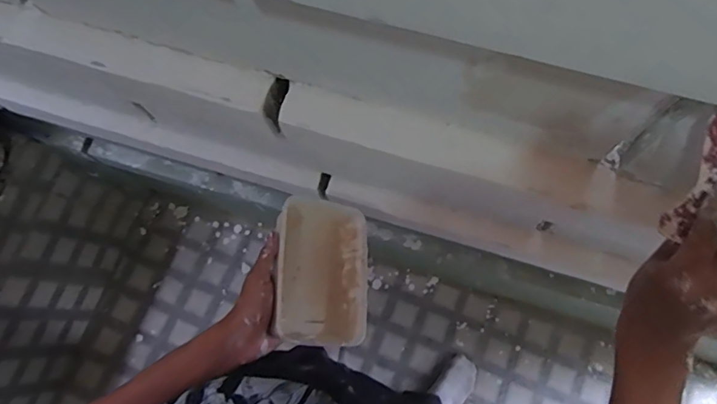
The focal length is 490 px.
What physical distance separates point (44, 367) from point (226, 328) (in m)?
1.113

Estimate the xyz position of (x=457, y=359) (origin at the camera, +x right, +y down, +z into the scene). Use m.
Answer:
(0.298, 0.465, 1.439)

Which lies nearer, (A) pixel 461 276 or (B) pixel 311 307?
(B) pixel 311 307

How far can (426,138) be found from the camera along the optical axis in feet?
1.540

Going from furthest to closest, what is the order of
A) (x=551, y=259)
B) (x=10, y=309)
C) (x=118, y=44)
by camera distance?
(x=10, y=309) > (x=551, y=259) > (x=118, y=44)

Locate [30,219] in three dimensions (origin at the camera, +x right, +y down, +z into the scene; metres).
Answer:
(-0.759, 0.037, 1.224)

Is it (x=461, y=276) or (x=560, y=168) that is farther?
(x=461, y=276)

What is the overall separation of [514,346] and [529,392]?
0.450 feet

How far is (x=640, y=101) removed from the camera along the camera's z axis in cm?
32.5

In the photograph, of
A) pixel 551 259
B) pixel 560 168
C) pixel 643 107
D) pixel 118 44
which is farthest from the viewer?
pixel 551 259

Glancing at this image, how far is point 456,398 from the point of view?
140.9cm

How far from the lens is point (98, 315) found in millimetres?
1523

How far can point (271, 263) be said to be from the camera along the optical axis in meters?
0.573

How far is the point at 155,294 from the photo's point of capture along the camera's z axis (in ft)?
5.112

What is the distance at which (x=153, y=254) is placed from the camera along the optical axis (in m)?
1.603

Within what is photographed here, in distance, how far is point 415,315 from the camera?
1518mm

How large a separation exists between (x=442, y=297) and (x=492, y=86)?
1224 mm

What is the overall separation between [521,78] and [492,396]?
4.263ft

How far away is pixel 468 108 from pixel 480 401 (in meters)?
1.246

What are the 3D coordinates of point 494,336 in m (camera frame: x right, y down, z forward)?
(0.428, 0.418, 1.500)

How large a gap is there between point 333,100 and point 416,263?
1.112 m

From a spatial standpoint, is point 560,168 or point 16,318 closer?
point 560,168

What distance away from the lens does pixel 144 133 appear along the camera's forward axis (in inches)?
32.13
